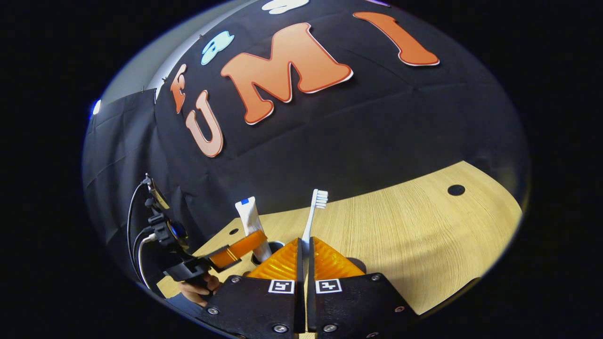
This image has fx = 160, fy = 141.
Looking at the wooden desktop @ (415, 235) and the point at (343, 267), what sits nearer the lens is the point at (343, 267).
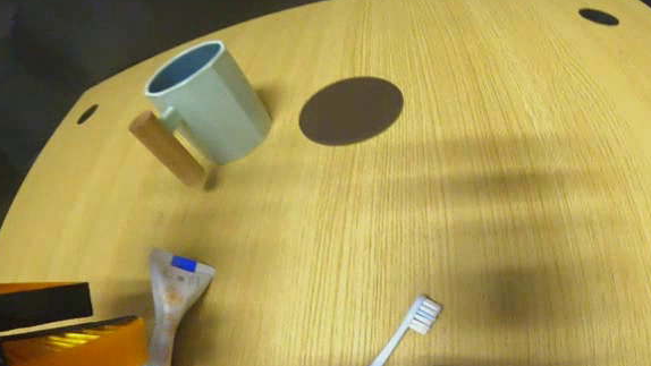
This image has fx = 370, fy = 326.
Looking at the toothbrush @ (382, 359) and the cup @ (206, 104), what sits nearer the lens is the toothbrush.
